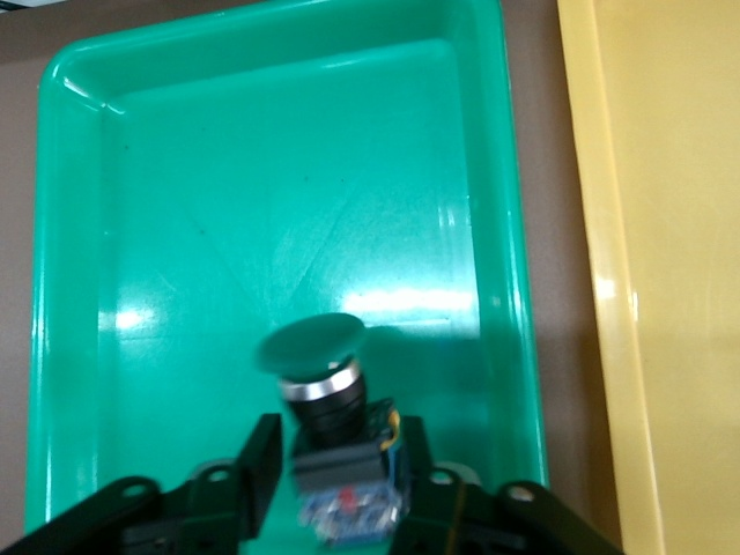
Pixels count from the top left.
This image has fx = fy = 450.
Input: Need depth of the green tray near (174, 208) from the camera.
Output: approx. 252 mm
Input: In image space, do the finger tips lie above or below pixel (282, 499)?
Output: above
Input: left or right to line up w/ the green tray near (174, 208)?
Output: left
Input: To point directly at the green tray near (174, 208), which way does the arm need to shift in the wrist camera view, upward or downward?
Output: up
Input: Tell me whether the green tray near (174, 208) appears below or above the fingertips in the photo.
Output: above
